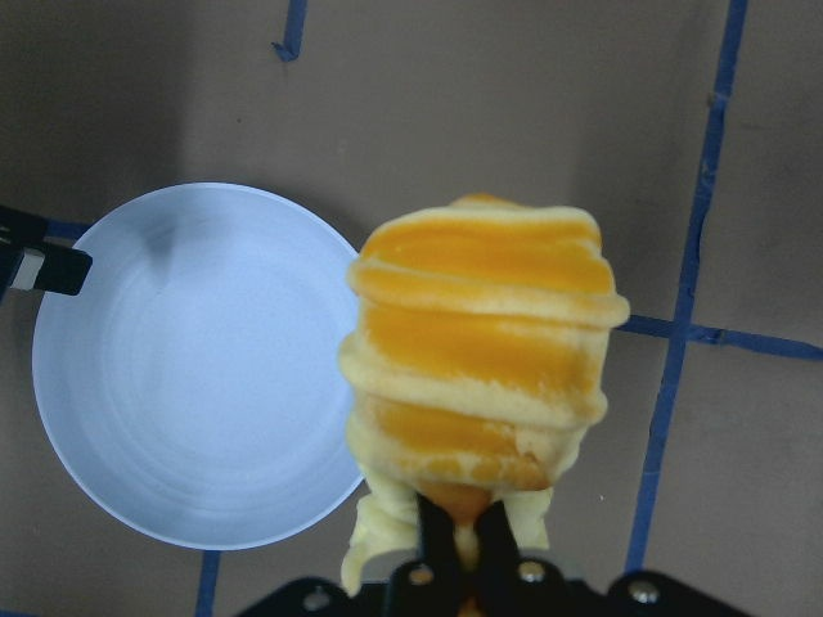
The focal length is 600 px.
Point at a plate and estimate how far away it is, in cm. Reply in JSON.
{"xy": [193, 392], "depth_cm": 34.8}
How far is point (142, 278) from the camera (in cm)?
34.1
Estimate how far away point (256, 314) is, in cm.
34.5
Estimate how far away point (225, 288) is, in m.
0.34
